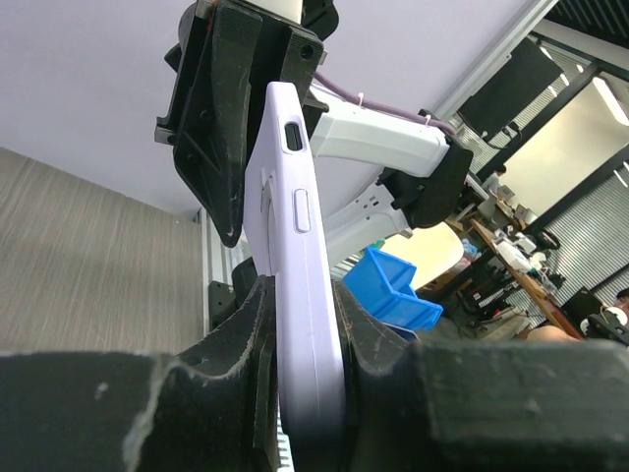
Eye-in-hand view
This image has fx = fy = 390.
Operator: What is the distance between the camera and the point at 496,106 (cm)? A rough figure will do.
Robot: It's roughly 89 cm from the lens.
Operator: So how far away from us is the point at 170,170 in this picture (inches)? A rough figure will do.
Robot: Maybe 29 in.
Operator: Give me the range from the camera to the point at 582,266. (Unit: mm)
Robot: I'd say 3748 mm.
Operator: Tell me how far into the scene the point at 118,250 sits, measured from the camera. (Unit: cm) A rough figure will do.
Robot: Estimated at 59 cm.
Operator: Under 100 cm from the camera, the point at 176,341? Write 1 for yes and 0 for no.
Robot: 1
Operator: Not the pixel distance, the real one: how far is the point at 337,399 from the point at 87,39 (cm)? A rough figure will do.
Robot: Roughly 69 cm in a straight line.
